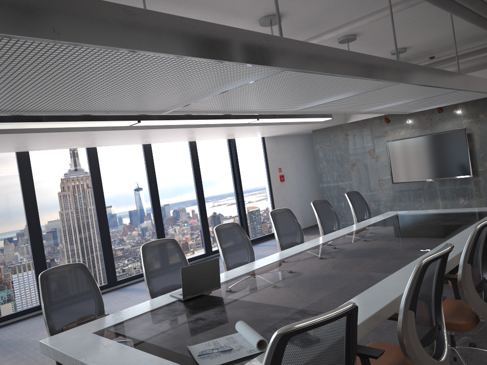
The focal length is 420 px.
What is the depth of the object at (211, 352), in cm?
229.7
